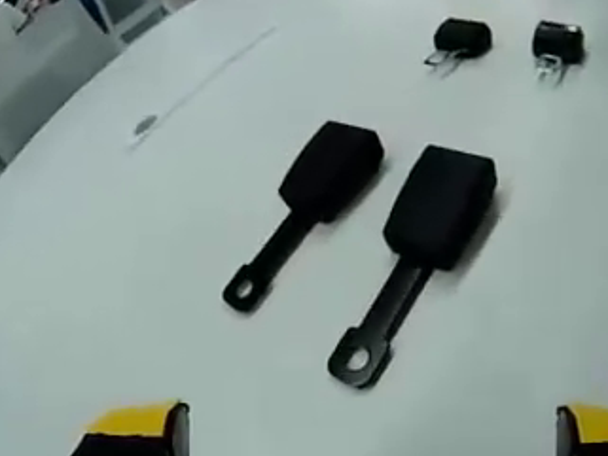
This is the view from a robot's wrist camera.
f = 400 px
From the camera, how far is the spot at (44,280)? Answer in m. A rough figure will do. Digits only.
0.40

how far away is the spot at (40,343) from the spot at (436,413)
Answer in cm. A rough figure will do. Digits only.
38

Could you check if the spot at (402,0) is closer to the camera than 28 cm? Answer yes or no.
no

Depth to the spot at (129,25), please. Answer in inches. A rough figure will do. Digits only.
91

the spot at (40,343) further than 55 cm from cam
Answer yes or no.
no

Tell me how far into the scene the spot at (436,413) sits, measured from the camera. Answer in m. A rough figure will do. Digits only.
0.18

